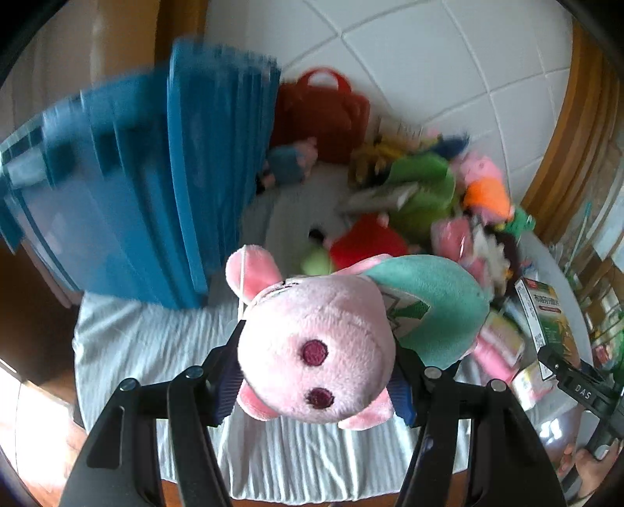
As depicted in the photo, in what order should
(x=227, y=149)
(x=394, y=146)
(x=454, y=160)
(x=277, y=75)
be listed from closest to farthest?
(x=227, y=149)
(x=277, y=75)
(x=454, y=160)
(x=394, y=146)

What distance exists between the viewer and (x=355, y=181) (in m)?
0.562

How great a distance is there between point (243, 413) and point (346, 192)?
51.9 cm

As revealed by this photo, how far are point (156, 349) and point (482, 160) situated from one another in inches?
29.17

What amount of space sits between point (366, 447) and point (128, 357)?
1.046 ft

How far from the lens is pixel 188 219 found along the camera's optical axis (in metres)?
0.150

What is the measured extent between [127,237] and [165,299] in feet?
0.386

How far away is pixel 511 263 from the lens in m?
0.378

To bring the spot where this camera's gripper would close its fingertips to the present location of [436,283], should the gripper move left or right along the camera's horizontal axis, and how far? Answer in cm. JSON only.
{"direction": "right", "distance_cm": 7.3}

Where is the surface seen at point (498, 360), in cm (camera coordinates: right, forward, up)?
(29.0, 26.5, -15.0)

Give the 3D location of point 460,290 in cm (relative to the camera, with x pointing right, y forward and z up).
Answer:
(9.0, 12.6, -1.6)

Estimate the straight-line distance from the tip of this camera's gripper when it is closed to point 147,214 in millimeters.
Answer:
157

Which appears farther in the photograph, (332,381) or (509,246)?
(509,246)

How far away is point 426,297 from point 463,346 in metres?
0.048

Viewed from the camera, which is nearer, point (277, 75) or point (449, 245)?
point (449, 245)

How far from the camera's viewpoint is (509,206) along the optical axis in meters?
0.377

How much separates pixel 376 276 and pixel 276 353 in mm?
78

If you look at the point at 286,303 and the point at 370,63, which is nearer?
the point at 286,303

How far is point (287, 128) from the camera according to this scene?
593 millimetres

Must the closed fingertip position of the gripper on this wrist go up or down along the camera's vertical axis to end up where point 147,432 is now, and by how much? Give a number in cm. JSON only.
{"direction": "down", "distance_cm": 2.2}

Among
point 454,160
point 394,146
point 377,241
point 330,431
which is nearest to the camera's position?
point 330,431

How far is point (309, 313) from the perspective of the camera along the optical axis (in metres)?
0.081

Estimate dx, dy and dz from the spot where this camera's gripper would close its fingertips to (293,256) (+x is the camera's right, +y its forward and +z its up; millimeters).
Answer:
(-29, 265, 47)

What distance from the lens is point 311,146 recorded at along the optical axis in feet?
1.937

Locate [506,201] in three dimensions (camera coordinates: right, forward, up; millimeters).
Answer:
(421, 379, 135)

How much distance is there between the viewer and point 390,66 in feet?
1.817

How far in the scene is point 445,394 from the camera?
0.201 feet
